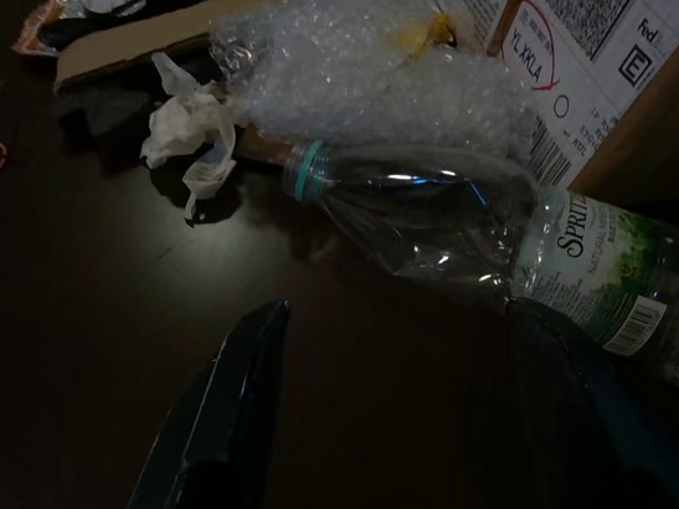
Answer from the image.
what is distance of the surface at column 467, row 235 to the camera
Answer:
Around 21.7cm.
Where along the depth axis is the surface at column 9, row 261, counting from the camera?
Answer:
Around 22.2cm.
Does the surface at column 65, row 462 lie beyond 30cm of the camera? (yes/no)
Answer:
No.
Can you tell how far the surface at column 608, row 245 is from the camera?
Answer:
Around 18.9cm.
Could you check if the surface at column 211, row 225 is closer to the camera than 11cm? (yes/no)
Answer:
No.
